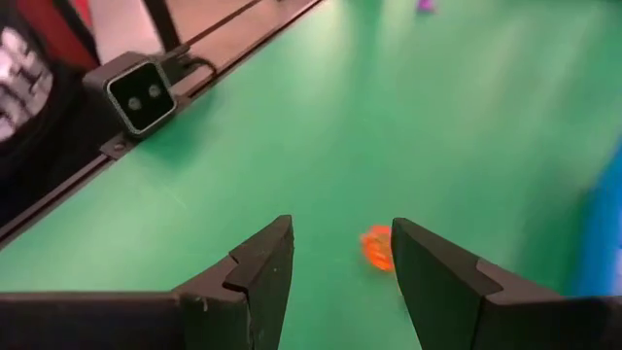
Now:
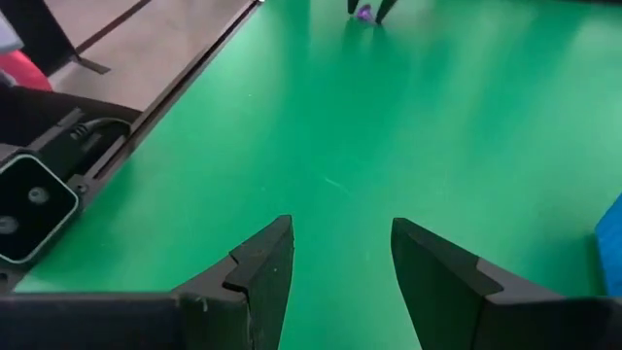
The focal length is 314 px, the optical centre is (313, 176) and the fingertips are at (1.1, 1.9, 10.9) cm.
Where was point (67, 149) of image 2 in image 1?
[174, 69]
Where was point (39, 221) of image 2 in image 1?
[152, 109]
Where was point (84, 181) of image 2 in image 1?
[181, 96]
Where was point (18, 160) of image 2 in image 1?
[146, 64]
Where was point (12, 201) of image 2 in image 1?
[139, 89]
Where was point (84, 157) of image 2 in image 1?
[183, 77]
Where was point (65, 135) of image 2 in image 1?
[175, 59]
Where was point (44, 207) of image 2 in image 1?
[156, 100]
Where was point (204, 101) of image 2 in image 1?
[276, 60]
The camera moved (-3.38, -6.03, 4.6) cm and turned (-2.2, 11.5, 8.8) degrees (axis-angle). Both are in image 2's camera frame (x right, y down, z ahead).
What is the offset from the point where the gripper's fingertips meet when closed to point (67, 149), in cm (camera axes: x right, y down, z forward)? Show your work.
In image 1: (174, 69)
Lens distortion: small
Corrected for the turn = (174, 69) rotated by (2.2, -11.5, -8.8) degrees = (69, 72)
Shift in y = 72 − 149 = -77 px
Pixels from centre = 72 − 176 = -104 px
Depth = (focal length × move down − pixels from centre × move ahead) ÷ shift = (314 × (-6.03) − (-104) × 4.6) ÷ (-77) = (-1893.42 − (-478.4)) ÷ (-77) = -1415.02 ÷ (-77) = 18.4 cm
Right of the camera ≈ -14.6 cm
Down from the camera ≈ -1.6 cm
Offset = (right, down, depth) − fingertips = (-14.6, -1.6, 18.4) − (1.1, 1.9, 10.9) = (-15.7, -3.5, 7.5) cm
Would the fingertips close on that exact spot? no
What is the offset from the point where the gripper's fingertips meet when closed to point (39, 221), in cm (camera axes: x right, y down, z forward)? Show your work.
In image 1: (152, 109)
Lens distortion: small
Corrected for the turn = (152, 109) rotated by (2.2, -11.5, -8.8) degrees = (49, 120)
Shift in y = 120 − 221 = -101 px
Pixels from centre = 120 − 176 = -56 px
Depth = (focal length × move down − pixels from centre × move ahead) ÷ shift = (314 × (-6.03) − (-56) × 4.6) ÷ (-101) = (-1893.42 − (-257.6)) ÷ (-101) = -1635.82 ÷ (-101) = 16.2 cm
Right of the camera ≈ -14.4 cm
Down from the camera ≈ 2.3 cm
Offset = (right, down, depth) − fingertips = (-14.4, 2.3, 16.2) − (1.1, 1.9, 10.9) = (-15.5, 0.4, 5.3) cm
Would the fingertips close on that exact spot? no
